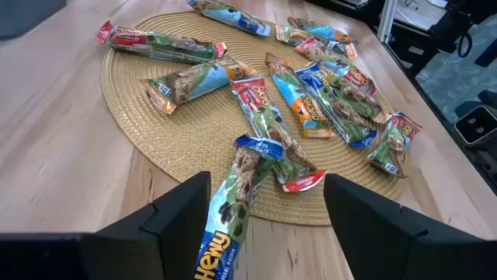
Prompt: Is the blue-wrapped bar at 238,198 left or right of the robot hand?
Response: Left.

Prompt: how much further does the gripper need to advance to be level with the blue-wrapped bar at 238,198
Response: 45 mm.

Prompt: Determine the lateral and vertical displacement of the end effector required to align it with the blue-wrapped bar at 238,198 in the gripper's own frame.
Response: Left 18 mm, down 35 mm.

